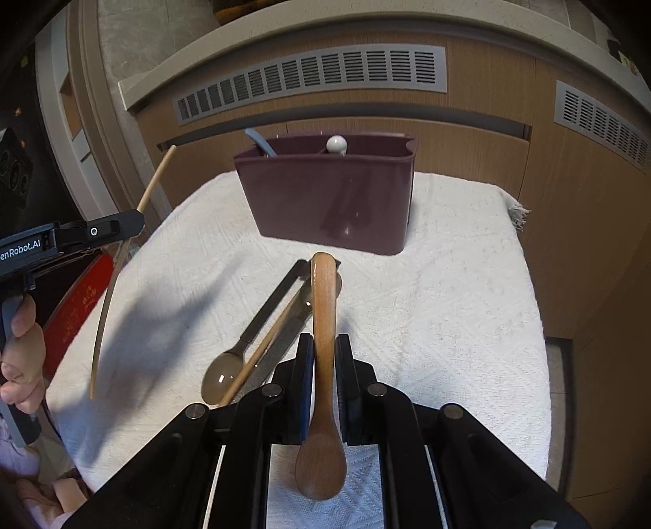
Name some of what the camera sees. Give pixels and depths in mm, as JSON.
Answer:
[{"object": "metal spoon", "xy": [222, 378], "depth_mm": 176}, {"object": "maroon utensil holder", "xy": [330, 195], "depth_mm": 224}, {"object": "grey handle", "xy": [258, 143], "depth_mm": 255}, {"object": "brown wooden spoon", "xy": [324, 326], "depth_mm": 117}, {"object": "white cloth", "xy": [440, 305], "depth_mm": 198}, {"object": "white round-topped utensil", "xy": [337, 143], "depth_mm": 226}]

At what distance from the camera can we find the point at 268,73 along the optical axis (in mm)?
334

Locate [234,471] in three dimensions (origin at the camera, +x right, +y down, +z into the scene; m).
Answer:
(-0.021, 0.046, 0.043)

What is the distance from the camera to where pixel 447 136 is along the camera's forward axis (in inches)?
12.74

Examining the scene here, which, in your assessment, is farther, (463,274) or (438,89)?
(438,89)

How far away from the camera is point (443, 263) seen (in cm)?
23.2

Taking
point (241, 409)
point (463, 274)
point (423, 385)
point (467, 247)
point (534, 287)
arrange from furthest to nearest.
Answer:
point (534, 287), point (467, 247), point (463, 274), point (423, 385), point (241, 409)

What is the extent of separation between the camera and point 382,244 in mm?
243

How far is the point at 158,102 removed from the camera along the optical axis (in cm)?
42.3

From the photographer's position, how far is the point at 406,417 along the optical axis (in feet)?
0.203

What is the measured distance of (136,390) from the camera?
6.66 inches

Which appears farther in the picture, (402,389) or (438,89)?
(438,89)

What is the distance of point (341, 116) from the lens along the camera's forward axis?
373 millimetres

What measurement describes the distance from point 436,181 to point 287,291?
0.301m

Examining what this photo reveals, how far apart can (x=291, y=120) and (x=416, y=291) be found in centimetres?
39.2

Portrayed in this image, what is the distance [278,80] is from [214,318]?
0.408 meters

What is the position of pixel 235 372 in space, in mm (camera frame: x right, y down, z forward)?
(-70, 76, 179)

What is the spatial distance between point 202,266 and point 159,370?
0.454ft
